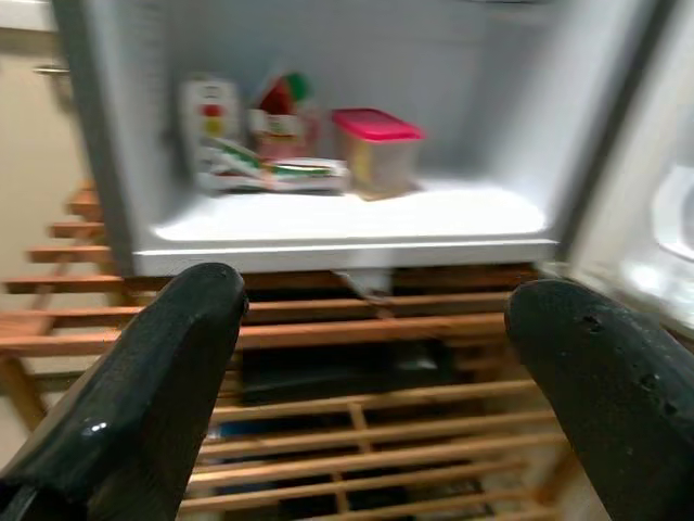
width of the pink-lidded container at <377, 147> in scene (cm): 7.2
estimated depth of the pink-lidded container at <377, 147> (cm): 40.4
